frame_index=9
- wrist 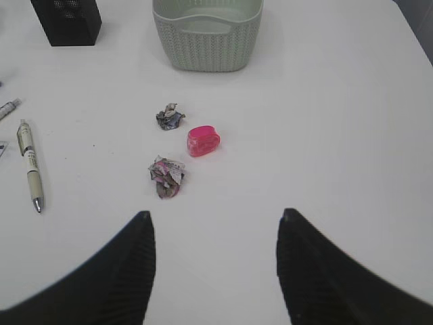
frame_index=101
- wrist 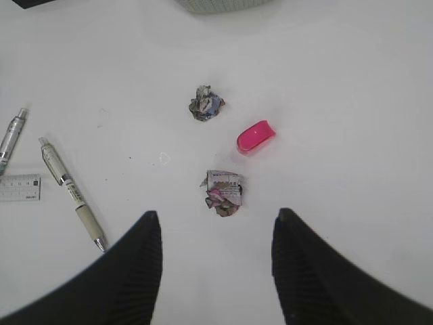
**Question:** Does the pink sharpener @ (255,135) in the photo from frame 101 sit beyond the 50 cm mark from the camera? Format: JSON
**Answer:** {"result": false}

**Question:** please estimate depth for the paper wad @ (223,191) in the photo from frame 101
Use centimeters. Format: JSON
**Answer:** {"result_cm": 31.4}

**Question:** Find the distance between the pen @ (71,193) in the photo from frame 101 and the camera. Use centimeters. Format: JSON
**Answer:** {"result_cm": 36.2}

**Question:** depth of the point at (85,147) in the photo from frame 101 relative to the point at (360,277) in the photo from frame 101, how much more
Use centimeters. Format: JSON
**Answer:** {"result_cm": 30.1}

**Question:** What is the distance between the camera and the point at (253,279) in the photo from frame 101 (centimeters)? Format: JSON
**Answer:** {"result_cm": 32.8}

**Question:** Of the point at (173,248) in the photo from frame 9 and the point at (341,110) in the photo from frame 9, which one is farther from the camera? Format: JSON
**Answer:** {"result": "point at (341,110) in the photo from frame 9"}

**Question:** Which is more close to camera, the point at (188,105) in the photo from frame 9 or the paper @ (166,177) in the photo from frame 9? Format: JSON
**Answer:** {"result": "paper @ (166,177) in the photo from frame 9"}

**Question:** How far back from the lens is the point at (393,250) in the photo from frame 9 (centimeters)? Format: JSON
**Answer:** {"result_cm": 33.7}

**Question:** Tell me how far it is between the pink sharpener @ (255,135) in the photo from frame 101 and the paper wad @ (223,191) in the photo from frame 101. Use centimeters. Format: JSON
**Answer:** {"result_cm": 6.1}

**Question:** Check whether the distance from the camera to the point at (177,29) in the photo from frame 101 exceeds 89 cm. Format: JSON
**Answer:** {"result": false}

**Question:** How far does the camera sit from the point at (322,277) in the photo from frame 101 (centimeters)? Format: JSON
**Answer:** {"result_cm": 7.6}

